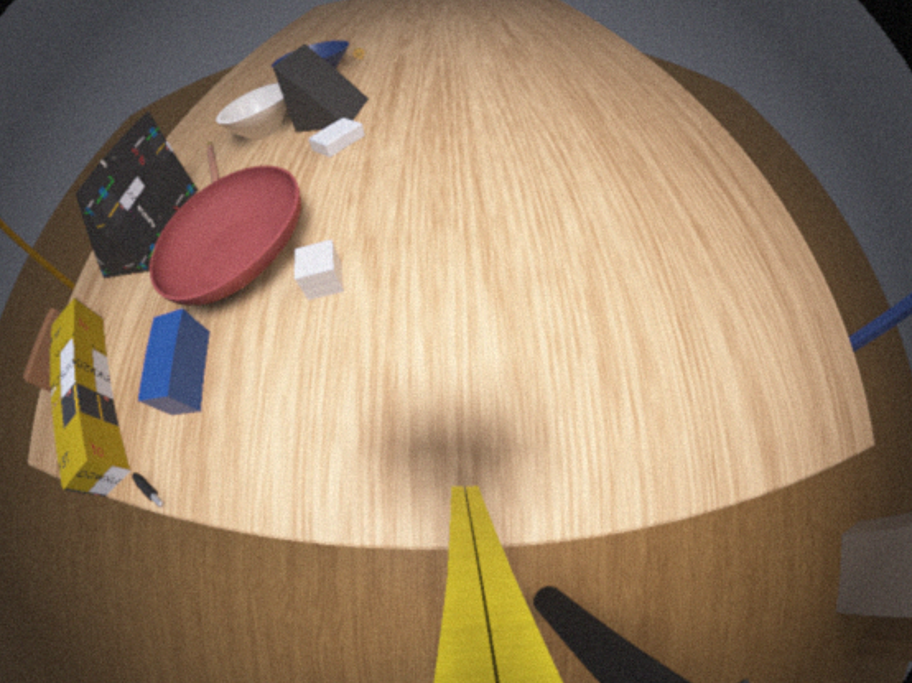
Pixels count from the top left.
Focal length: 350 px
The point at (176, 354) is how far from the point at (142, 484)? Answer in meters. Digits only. 0.092
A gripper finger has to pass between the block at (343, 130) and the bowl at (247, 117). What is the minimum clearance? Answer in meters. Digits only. 0.068
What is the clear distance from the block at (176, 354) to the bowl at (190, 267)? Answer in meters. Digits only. 0.006
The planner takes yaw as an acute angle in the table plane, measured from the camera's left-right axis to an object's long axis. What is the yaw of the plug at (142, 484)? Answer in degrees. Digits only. 24
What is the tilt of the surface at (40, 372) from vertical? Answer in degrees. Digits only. 1
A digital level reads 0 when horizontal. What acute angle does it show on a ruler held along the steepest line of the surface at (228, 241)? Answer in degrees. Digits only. 0
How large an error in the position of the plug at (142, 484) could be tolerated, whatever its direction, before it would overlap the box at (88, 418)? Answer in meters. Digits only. 0.010
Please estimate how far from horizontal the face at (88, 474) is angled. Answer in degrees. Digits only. 89
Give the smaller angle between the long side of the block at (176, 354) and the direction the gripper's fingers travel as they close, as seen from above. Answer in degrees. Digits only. 83
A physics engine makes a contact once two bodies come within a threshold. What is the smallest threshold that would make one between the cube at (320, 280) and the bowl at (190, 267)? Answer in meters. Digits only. 0.011
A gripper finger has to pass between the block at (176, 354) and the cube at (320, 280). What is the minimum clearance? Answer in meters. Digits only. 0.078
